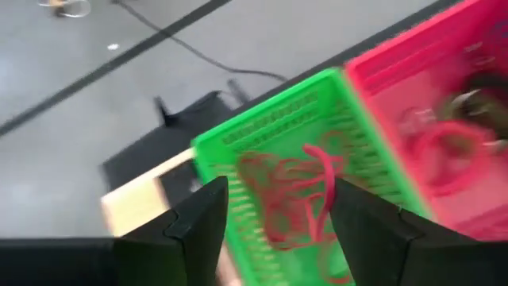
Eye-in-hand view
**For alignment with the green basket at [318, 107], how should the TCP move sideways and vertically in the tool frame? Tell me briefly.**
The offset is 0.039 m right and 0.014 m up.

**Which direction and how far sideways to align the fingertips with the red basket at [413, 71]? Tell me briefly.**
Close to 0.115 m right.

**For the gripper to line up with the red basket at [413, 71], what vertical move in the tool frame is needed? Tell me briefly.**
Moving 0.042 m up aligns it.

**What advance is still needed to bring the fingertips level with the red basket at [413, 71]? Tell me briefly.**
0.115 m along the approach axis.

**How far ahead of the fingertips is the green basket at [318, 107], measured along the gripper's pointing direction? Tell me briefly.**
0.106 m or so.

